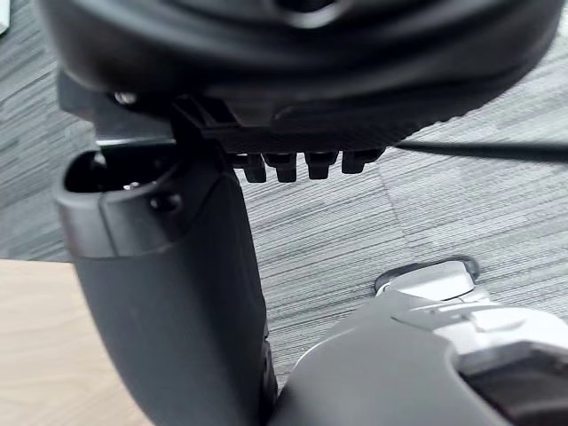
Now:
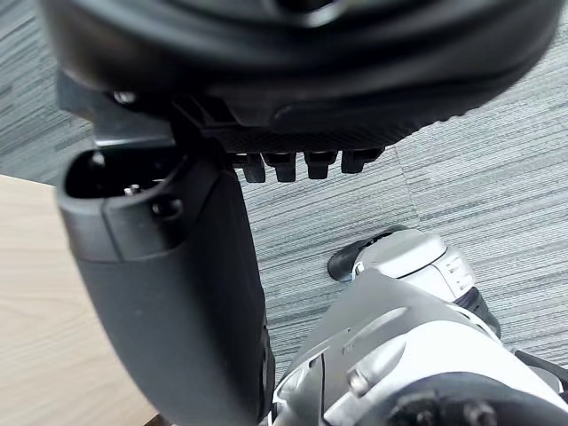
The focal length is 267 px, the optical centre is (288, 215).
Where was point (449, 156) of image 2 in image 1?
[448, 220]
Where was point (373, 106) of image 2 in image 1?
on the gripper
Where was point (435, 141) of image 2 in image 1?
[433, 204]
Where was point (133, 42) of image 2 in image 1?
on the gripper
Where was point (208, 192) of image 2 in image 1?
on the gripper
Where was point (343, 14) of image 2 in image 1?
on the gripper
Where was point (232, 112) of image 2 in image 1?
on the gripper
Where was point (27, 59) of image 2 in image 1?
[35, 115]
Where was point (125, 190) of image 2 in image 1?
on the gripper
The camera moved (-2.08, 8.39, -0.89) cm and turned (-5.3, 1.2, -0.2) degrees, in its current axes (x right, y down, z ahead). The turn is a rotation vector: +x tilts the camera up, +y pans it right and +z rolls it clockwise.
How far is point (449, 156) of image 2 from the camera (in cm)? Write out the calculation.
Same point in image 1: (448, 220)
Lens distortion: small
With the camera's turn undone = (448, 220) rotated by (5.3, -1.2, 0.2) degrees = (441, 196)
Parallax in y = 196 - 156 = 40 px
Pixels from centre = 196 - 215 = -19 px
Depth = (focal length × move down - pixels from centre × move ahead) / parallax = (267 × 8.39 - (-19) × (-0.89)) / 40 = (2240.13 - 16.91) / 40 = 2223.22 / 40 = 55.6 cm
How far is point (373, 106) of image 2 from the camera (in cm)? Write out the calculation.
Same point in image 1: it moves with the camera, so can't triangulate
Estimated depth ≈ 5.2 cm
